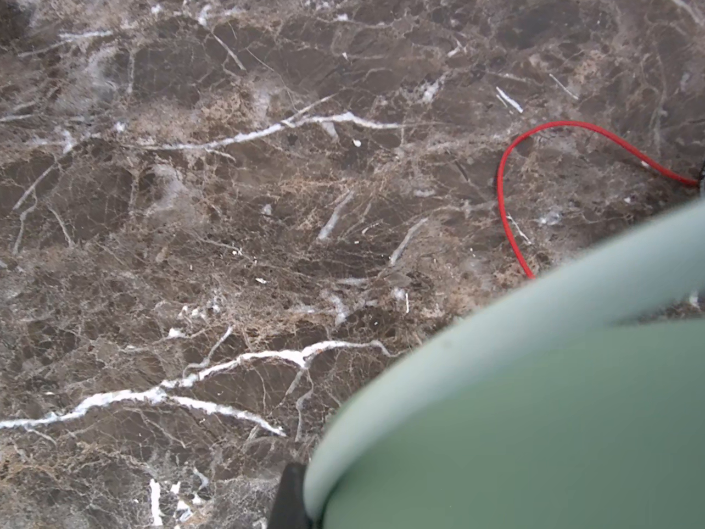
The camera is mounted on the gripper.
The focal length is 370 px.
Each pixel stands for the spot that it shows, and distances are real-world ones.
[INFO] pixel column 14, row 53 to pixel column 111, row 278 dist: 21.5 centimeters
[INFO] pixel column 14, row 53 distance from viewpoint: 29.3 centimeters
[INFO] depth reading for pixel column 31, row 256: 25.5 centimeters
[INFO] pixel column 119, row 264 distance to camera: 25.6 centimeters
